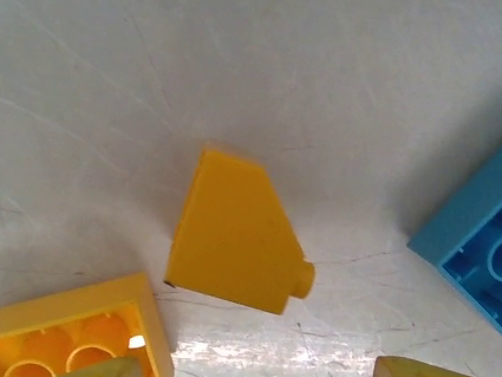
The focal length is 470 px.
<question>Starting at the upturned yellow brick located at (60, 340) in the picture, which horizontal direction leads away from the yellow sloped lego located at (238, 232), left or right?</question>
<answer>left</answer>
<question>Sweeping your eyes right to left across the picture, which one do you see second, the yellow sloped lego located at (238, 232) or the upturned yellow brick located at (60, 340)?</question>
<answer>the upturned yellow brick</answer>
